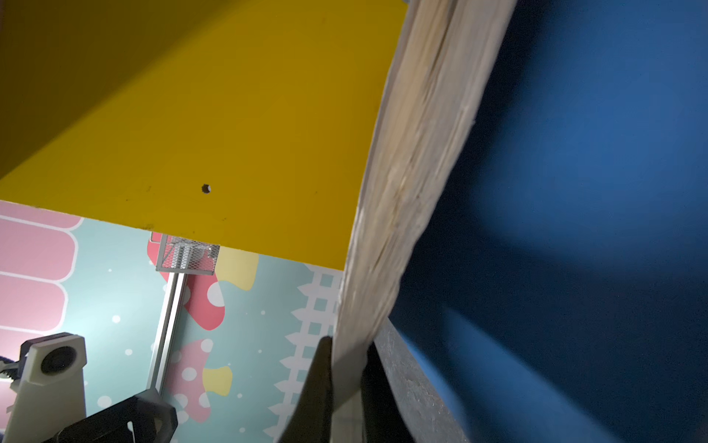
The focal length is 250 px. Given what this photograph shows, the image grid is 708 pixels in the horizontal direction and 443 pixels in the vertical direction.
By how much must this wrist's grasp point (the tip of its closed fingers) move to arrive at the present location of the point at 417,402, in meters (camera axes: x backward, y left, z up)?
(-0.229, -0.090, -0.178)

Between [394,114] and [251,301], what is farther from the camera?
[251,301]

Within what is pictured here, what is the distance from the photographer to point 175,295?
545 mm

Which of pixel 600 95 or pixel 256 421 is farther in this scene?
pixel 256 421

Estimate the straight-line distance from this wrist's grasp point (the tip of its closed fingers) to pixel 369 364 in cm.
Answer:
2.7

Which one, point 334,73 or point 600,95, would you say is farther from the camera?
point 334,73

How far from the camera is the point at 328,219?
0.649 ft

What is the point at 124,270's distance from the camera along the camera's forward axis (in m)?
0.538

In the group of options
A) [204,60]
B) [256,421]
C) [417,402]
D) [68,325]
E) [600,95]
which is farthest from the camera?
[256,421]

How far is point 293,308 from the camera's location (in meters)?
0.621

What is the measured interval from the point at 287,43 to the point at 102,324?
69.9cm

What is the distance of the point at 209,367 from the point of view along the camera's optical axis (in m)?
0.593

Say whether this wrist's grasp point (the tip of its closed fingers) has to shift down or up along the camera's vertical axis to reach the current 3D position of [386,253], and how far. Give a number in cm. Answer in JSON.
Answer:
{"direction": "up", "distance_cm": 4.1}

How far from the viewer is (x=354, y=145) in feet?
0.639

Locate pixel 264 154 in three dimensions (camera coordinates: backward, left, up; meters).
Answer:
(-0.182, 0.061, 0.042)

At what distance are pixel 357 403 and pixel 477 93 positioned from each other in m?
0.083

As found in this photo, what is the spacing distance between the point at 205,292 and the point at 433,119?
0.646 meters

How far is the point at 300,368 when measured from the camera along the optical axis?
64.0 cm

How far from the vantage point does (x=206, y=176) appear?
0.575ft

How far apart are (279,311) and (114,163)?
51.8cm

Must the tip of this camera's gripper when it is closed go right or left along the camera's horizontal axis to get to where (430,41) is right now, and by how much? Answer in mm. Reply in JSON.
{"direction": "right", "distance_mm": 20}

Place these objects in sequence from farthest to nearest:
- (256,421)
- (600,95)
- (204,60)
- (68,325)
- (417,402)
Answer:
(256,421)
(68,325)
(417,402)
(204,60)
(600,95)

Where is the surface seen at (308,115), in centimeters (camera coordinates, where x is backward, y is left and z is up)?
(-18.5, 3.0, 7.0)

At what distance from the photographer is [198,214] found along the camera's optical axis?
17.7 centimetres

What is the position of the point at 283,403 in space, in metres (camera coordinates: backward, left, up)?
(-0.641, 0.169, -0.455)

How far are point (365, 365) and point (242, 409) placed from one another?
0.739 meters

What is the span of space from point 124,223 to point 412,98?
0.201 metres
